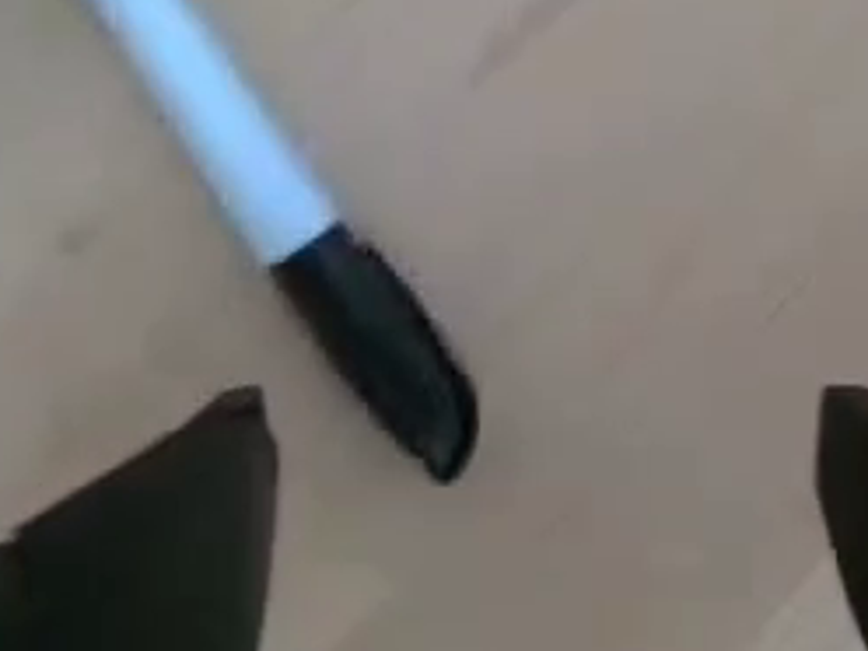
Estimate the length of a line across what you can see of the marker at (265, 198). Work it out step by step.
Physical size ≈ 1.2 cm
Endpoints: (232, 224), (305, 169)
Size in the image = sqrt((305 - 232)^2 + (224 - 169)^2) = 91 px
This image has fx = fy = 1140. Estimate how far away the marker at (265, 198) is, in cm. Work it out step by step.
Distance from the camera = focal length * physical size / size in the image = 1140 * 1.2 / 91 = 15.0 cm
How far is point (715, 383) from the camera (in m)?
0.18
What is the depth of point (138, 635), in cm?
7.1
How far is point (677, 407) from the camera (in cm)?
17.5
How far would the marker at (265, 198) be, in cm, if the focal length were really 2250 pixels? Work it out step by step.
Distance from the camera = focal length * physical size / size in the image = 2250 * 1.2 / 91 = 29.7 cm
